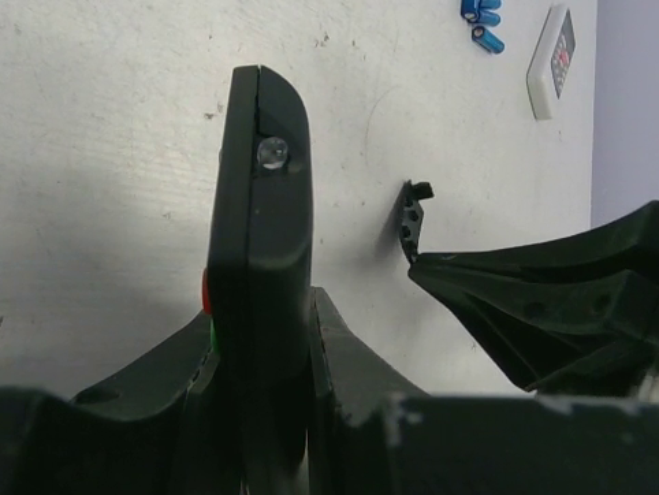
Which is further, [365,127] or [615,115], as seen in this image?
[615,115]

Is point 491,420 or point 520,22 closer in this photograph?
point 491,420

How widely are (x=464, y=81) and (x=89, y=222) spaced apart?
30.1 cm

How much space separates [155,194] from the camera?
17.2 centimetres

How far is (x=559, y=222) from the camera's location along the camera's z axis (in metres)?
0.617

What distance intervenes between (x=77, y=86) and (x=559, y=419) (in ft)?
0.506

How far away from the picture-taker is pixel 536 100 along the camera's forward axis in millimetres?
510

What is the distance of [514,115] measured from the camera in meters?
0.475

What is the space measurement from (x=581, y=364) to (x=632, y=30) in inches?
28.85

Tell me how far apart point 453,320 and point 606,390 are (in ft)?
0.555

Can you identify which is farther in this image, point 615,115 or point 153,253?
point 615,115

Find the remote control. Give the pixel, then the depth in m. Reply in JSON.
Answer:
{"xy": [553, 62], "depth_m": 0.512}

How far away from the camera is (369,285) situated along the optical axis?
0.285 meters

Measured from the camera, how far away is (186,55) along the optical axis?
18.0 cm

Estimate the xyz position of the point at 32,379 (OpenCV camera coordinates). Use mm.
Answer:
(-81, 36, 142)

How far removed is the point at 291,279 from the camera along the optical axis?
6.8 cm

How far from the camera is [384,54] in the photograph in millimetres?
290

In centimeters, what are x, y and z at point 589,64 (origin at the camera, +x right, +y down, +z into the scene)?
(35.1, -24.6, 73.6)
